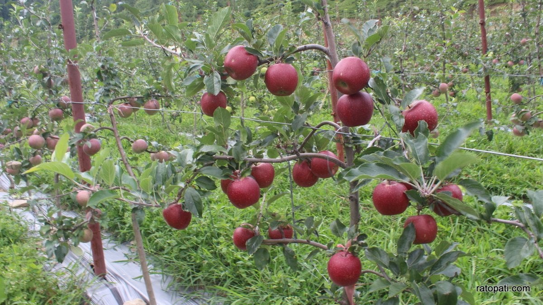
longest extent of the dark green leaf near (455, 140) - 98 mm
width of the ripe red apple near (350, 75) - 76 mm
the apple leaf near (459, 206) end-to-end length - 84 mm
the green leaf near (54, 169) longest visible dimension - 102 mm
